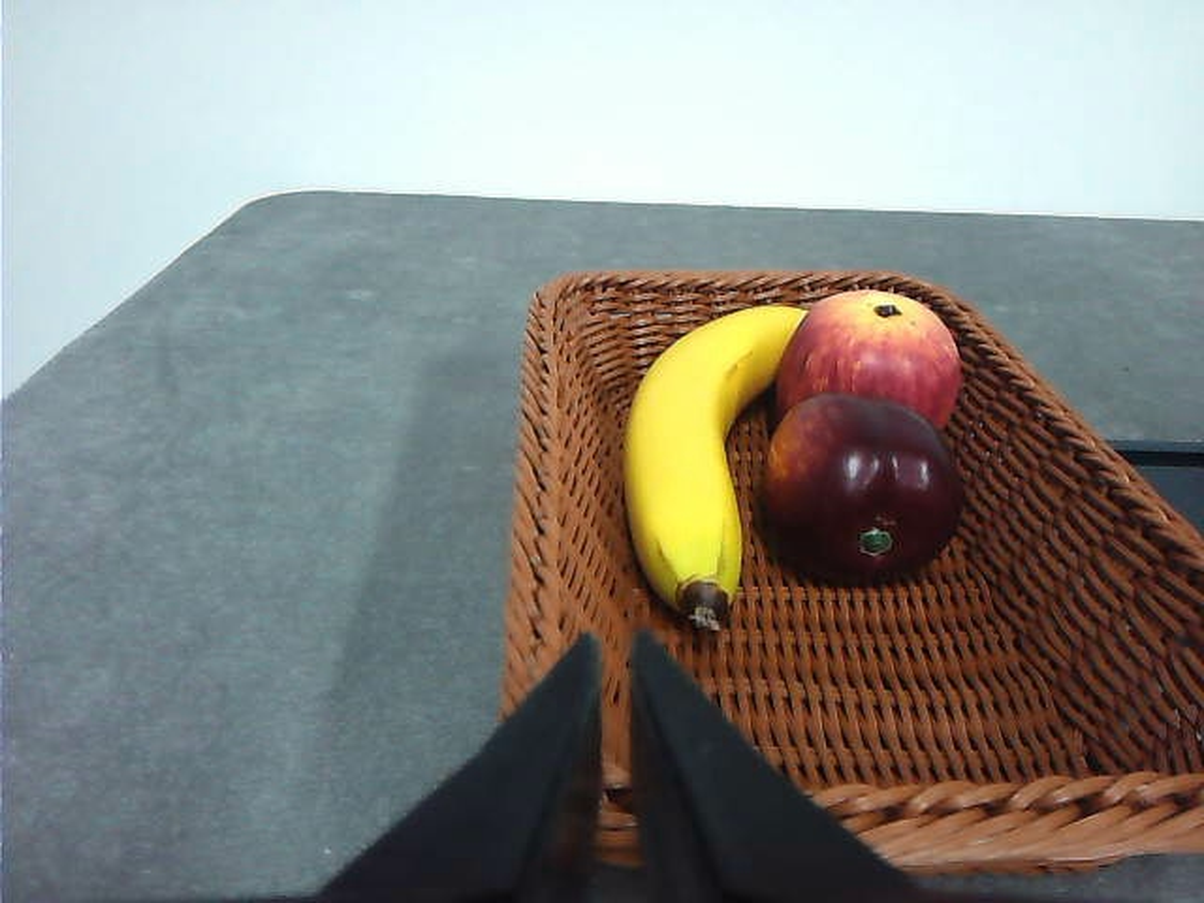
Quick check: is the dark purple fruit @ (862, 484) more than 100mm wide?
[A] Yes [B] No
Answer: B
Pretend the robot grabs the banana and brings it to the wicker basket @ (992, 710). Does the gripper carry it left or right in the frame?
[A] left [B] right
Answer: B
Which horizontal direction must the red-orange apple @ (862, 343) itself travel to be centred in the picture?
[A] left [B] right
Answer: A
